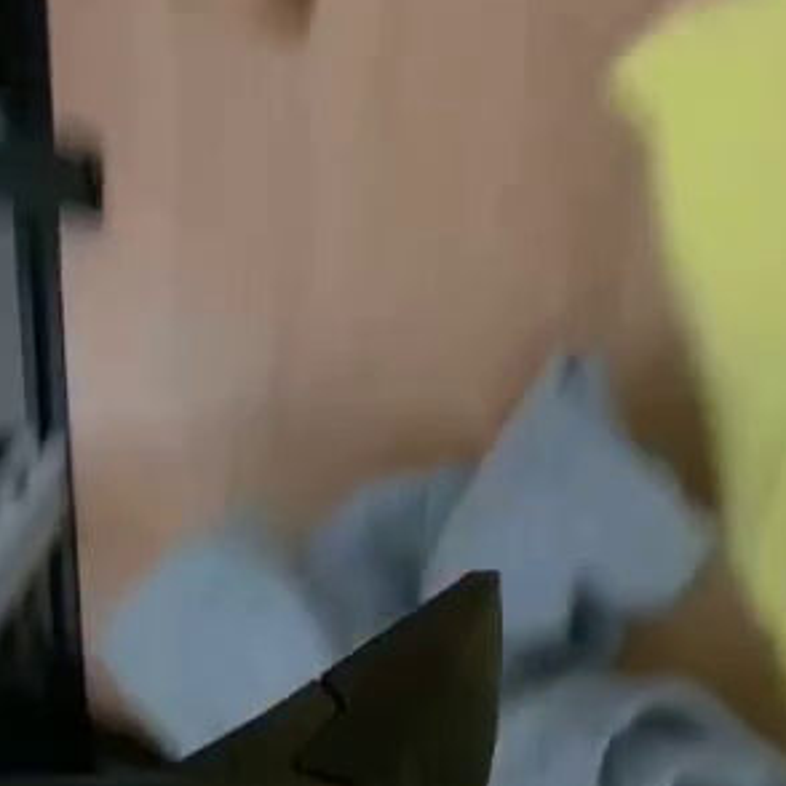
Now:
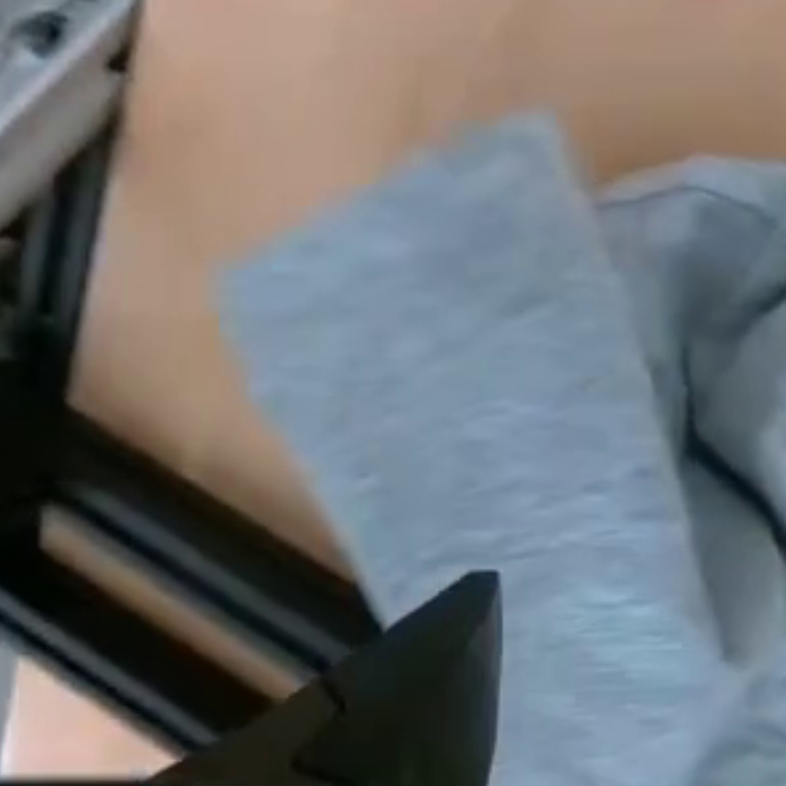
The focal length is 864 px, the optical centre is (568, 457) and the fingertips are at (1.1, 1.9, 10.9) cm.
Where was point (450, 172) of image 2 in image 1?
[215, 550]
